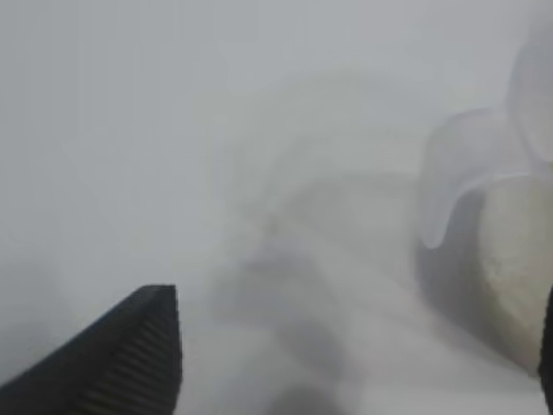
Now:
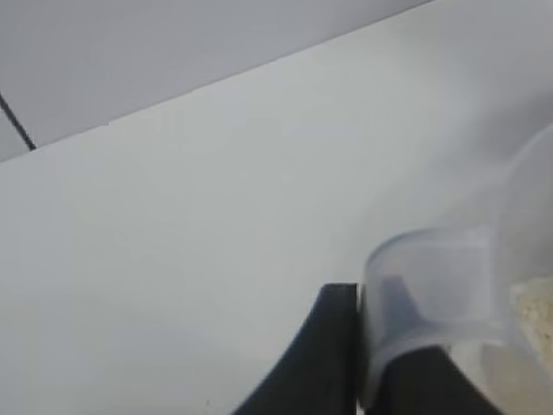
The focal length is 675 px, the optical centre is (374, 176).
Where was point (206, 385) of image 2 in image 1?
[387, 33]
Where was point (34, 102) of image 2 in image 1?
out of view
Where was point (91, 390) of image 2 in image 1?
[280, 2]
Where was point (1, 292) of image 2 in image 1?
out of view
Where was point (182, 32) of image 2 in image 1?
out of view
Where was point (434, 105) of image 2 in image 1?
out of view
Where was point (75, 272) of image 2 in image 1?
out of view
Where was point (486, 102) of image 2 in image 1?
out of view
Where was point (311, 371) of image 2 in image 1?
on the gripper
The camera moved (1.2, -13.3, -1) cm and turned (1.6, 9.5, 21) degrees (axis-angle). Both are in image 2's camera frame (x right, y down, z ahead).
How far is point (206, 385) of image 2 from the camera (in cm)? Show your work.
In image 1: (387, 33)
Lens distortion: small
Corrected for the turn = (387, 33) rotated by (-1.6, -9.5, -21) degrees = (227, 75)
Disparity in y = 75 - 385 = -310 px
Pixels from centre = 75 - 176 = -101 px
Depth = (focal length × move down - pixels from centre × move ahead) / disparity = (675 × (-13.3) - (-101) × (-1)) / (-310) = (-8977.5 - 101) / (-310) = -9078.5 / (-310) = 29.3 cm
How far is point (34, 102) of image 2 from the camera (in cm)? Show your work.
In image 1: out of view, so can't triangulate
Estimated depth ≈ 36.8 cm
